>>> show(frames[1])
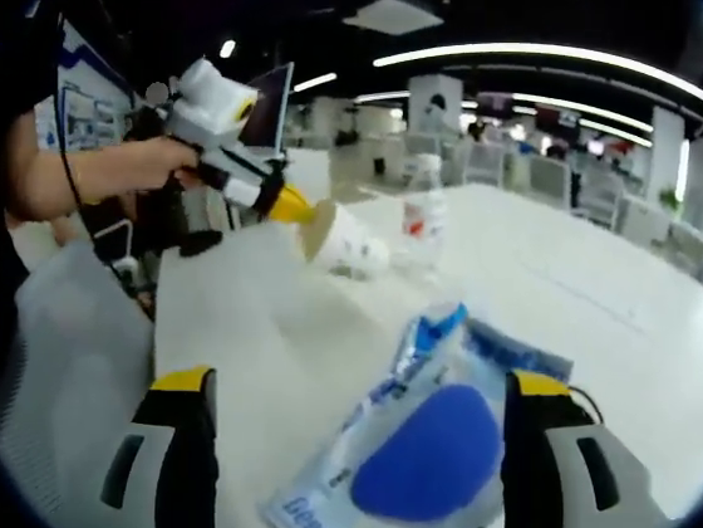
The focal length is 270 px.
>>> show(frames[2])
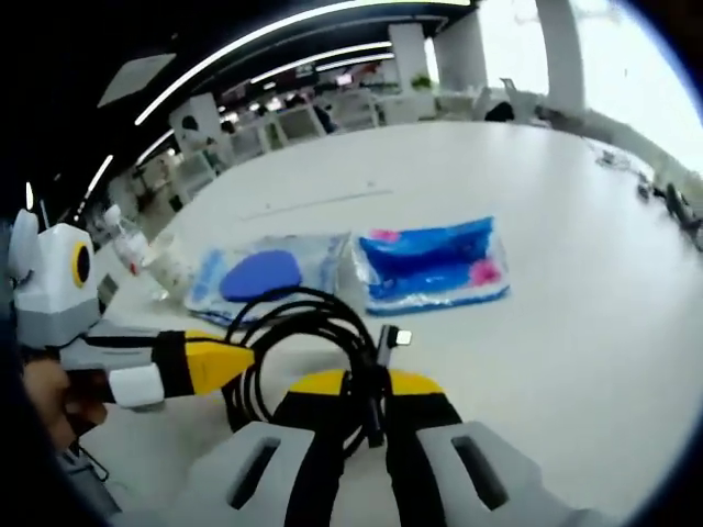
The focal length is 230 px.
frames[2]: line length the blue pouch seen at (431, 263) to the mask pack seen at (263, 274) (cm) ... 18
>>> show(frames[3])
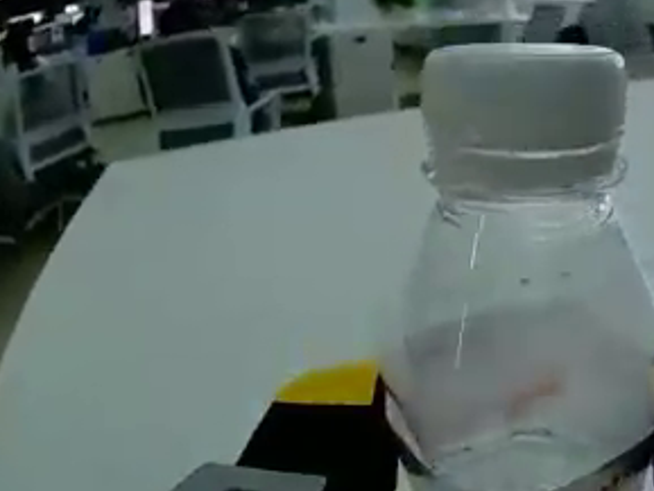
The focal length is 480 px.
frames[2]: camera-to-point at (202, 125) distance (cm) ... 350
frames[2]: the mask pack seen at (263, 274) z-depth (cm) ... 25
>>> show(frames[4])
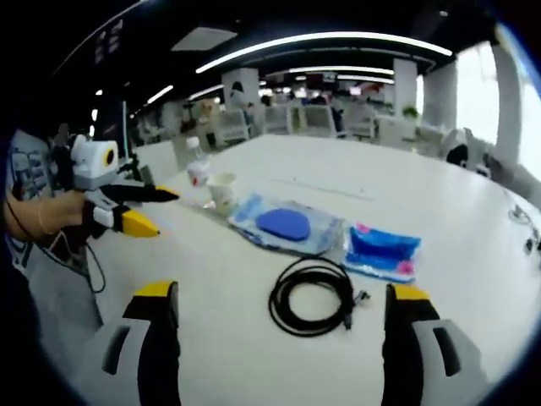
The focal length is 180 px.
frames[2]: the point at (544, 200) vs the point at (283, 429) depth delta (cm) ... 21
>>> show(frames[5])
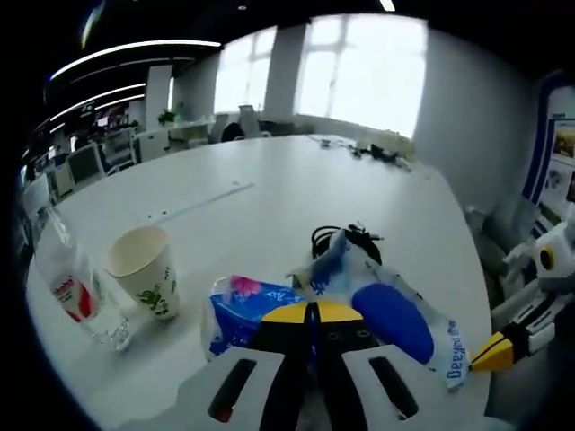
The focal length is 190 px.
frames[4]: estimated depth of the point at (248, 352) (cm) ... 16
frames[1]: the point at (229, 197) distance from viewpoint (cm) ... 22
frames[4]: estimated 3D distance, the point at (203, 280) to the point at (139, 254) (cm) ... 19
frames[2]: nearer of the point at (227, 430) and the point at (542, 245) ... point at (227, 430)
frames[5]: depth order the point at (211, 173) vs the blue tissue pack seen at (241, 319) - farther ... point at (211, 173)
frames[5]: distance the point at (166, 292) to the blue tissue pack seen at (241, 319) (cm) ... 8
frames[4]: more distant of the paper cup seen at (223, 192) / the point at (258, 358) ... paper cup seen at (223, 192)
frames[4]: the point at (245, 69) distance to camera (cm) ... 430
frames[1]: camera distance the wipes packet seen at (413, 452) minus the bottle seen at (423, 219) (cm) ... -21
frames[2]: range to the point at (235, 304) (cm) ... 23
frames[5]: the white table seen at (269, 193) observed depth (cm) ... 42
